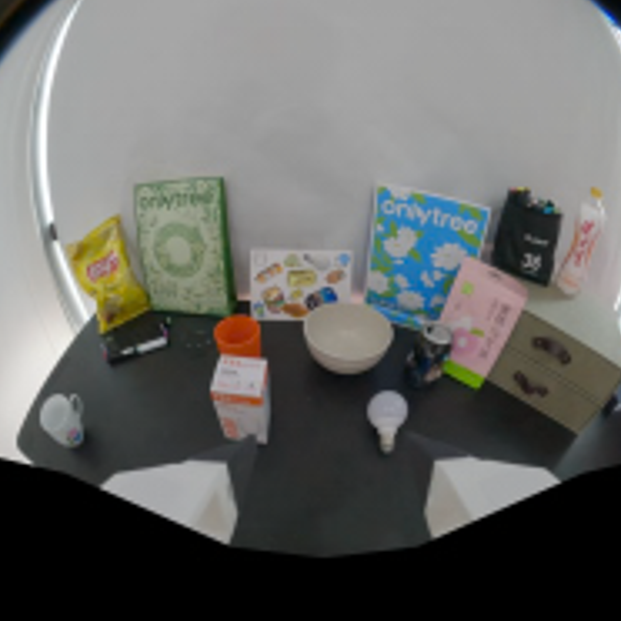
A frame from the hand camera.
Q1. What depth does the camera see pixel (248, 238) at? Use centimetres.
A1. 57.1

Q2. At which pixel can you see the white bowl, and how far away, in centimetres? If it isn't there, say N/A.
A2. (348, 338), 54.7 cm

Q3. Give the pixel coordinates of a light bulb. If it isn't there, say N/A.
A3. (388, 415)

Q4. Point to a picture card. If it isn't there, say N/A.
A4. (302, 282)

